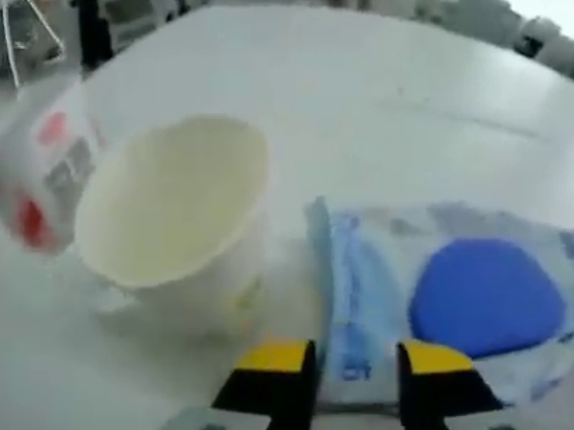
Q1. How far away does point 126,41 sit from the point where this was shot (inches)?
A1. approx. 74.6 in

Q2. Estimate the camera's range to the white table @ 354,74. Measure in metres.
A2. approx. 0.348 m

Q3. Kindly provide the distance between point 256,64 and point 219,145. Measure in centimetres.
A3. approx. 30.3 cm

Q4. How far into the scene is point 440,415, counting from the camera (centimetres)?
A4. approx. 5.6 cm

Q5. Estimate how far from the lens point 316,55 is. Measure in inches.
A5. approx. 15.5 in

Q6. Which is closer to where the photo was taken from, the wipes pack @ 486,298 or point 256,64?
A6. the wipes pack @ 486,298

